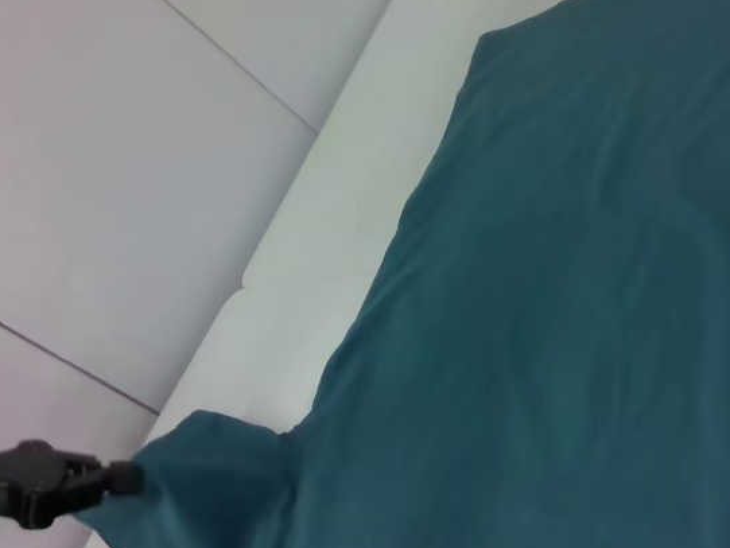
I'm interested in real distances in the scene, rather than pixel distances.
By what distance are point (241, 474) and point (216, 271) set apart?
1.234 feet

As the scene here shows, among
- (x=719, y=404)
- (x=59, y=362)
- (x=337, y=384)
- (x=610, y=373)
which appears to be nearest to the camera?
(x=719, y=404)

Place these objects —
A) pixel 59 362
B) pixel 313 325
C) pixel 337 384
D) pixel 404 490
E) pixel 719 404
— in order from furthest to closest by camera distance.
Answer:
pixel 59 362, pixel 313 325, pixel 337 384, pixel 404 490, pixel 719 404

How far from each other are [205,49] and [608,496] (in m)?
0.69

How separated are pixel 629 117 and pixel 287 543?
0.36 meters

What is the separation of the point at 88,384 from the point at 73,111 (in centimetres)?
27.2

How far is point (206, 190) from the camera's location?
0.91 meters

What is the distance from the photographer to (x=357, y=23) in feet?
3.37

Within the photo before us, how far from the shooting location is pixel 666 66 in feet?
1.81

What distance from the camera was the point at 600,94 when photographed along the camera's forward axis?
588 mm

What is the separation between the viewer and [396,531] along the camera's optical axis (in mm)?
491

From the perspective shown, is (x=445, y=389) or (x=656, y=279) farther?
(x=445, y=389)

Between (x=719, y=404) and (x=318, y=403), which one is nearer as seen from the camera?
(x=719, y=404)

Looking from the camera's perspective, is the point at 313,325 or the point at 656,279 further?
the point at 313,325

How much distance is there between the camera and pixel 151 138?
2.851 feet

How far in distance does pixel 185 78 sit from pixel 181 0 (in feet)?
0.27

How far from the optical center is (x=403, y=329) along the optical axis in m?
0.61

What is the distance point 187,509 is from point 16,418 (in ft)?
1.05

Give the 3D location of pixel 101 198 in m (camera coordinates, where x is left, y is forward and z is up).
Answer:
(0.266, 0.840, 0.077)

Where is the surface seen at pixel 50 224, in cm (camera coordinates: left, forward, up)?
(30.6, 81.2, 4.9)

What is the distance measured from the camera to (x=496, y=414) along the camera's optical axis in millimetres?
484

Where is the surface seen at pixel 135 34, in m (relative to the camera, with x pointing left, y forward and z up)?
(0.238, 0.859, 0.250)

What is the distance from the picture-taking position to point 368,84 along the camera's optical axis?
95.8cm
